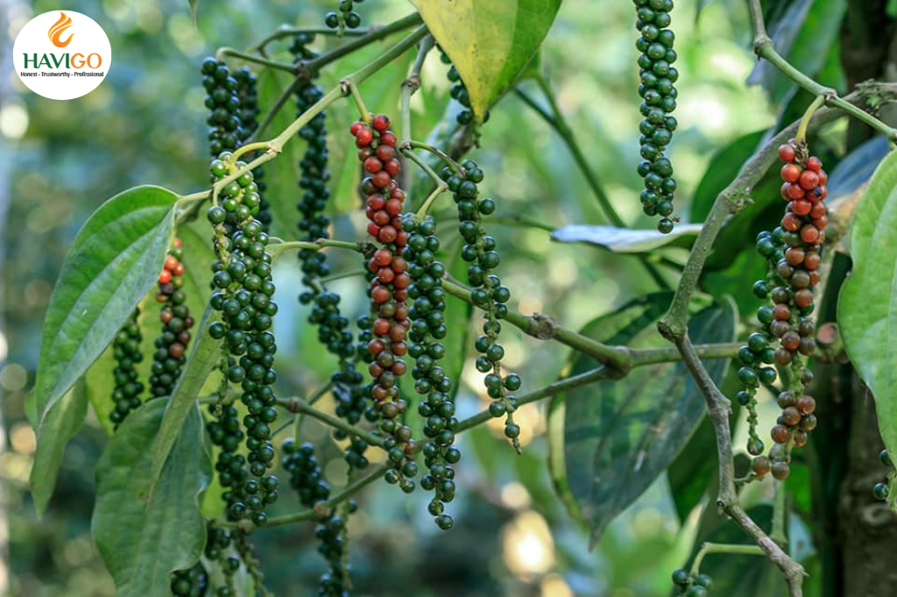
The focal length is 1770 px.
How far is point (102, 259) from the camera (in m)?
0.571
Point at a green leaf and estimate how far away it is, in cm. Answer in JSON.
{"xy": [630, 414], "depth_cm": 67.8}
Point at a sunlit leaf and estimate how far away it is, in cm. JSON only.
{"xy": [627, 238], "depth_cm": 65.5}
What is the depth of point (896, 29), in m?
0.710
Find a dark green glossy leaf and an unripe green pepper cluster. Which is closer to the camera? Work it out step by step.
Dark green glossy leaf: pixel (100, 294), depth ≈ 56.6 cm
Unripe green pepper cluster: pixel (319, 260), depth ≈ 64.6 cm
Depths: 56.6 < 64.6
Closer: dark green glossy leaf
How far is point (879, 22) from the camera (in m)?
0.723
